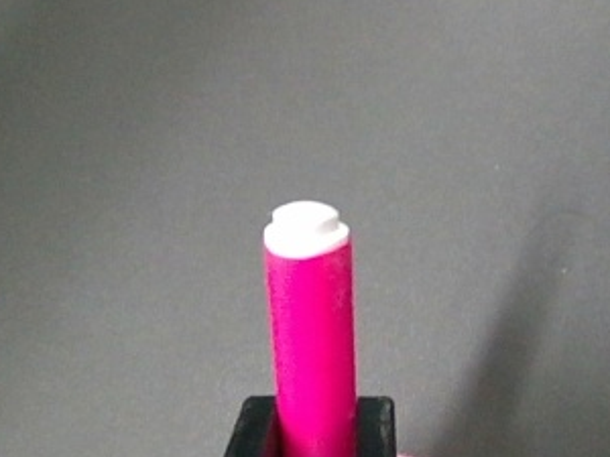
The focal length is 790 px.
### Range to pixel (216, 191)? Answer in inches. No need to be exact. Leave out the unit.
12

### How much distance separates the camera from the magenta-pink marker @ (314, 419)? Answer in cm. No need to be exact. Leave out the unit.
14

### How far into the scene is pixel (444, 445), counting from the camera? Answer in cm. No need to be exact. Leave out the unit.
26

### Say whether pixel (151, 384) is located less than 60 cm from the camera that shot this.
Yes

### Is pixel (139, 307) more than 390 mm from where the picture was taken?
No

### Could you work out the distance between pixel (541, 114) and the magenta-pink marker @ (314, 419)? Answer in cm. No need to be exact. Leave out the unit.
18

